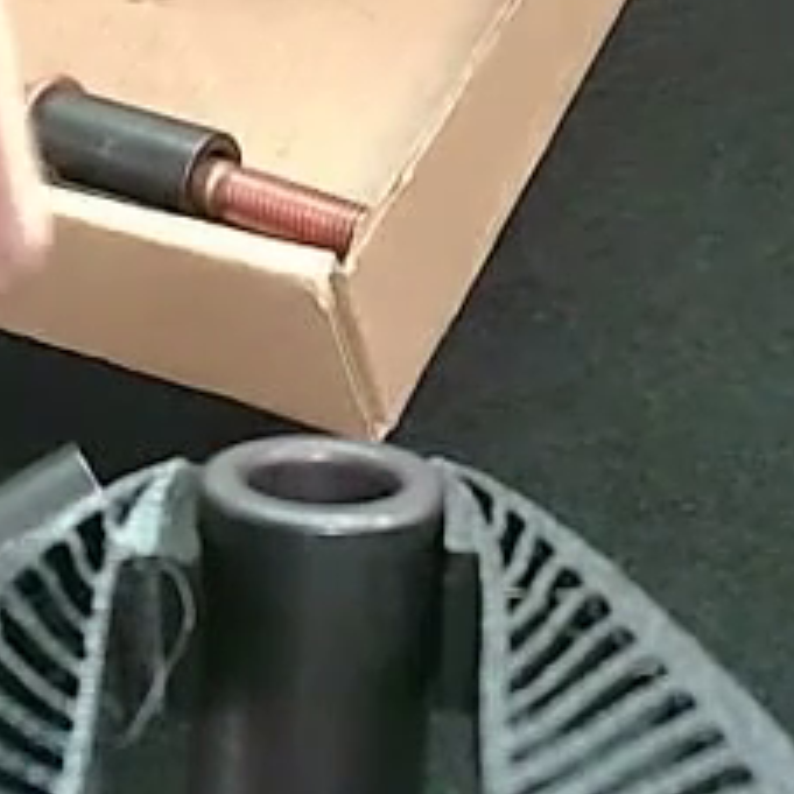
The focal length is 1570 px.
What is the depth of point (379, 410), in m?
0.241
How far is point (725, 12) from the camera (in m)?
0.299
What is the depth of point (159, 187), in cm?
27.3
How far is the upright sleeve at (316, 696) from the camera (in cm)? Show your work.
Real size ≈ 1.8 cm
Endpoints: (197, 692), (428, 700)
Size in pixels = sqrt((428 - 197)^2 + (700 - 692)^2) = 231 px
Distance = focal length * real size / size in pixels = 1570 * 1.8 / 231 = 12.2 cm
